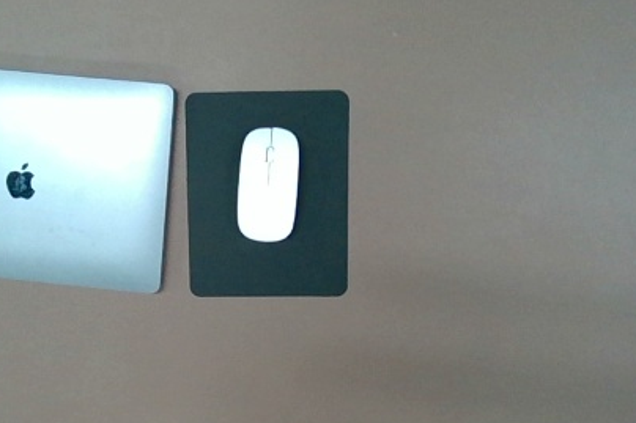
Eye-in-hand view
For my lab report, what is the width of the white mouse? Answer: 5.8 cm
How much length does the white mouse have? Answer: 11.3 cm
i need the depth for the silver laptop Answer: 62.7 cm
